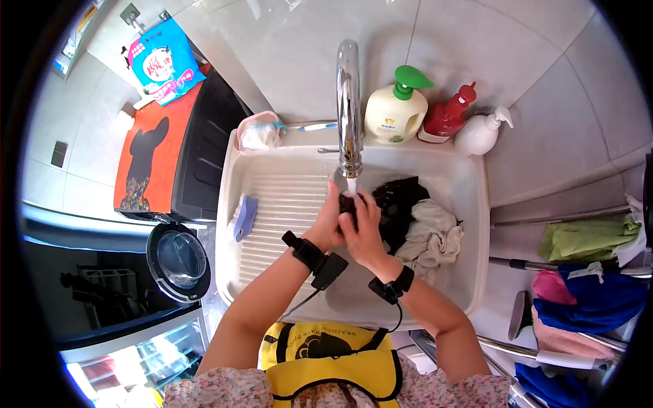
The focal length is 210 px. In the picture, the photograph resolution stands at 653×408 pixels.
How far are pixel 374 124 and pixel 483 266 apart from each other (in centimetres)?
48.2

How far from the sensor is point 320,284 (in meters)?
0.338

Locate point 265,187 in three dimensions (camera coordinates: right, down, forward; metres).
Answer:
(-0.238, -0.043, 0.615)

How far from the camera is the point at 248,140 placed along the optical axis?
0.511 meters

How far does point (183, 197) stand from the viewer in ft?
1.704

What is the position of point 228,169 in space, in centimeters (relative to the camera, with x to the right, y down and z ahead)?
(-34.8, -9.6, 56.2)

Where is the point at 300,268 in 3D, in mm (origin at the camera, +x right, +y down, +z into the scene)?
(-69, 109, 325)

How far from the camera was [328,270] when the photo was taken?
1.122 ft

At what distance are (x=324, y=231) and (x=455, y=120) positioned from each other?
0.357 metres

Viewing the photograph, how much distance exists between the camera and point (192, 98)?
53.4 cm

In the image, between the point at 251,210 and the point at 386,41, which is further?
the point at 251,210

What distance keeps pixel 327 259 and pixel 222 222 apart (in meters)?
0.376

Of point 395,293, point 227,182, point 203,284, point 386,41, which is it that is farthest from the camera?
point 203,284

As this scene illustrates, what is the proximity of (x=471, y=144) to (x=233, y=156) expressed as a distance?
0.665 m

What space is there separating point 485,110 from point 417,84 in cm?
22.9

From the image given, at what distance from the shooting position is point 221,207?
54.5cm

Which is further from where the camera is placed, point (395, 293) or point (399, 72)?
point (395, 293)

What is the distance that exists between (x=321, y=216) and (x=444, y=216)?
1.455 ft

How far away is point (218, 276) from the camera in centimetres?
51.8

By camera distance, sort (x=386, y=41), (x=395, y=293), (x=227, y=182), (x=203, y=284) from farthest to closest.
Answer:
(x=203, y=284) → (x=227, y=182) → (x=395, y=293) → (x=386, y=41)

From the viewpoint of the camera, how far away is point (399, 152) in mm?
609

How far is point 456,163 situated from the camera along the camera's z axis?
554 millimetres
